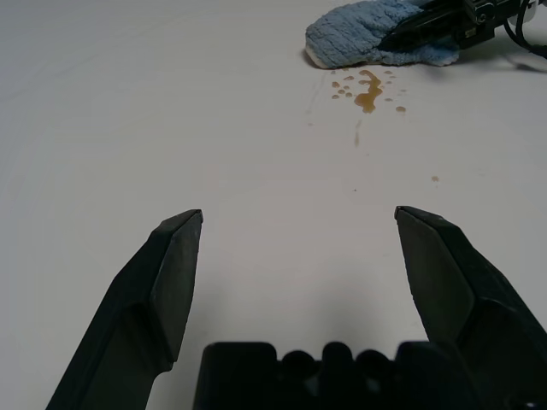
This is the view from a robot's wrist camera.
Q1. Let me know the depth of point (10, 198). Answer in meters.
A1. around 0.260 m

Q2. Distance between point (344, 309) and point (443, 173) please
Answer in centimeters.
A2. around 13.3 cm

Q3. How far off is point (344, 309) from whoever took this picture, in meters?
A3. around 0.186 m

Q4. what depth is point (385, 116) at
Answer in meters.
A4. around 0.298 m

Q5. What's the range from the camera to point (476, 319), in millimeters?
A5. around 76 mm

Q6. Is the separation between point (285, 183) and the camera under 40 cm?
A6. yes

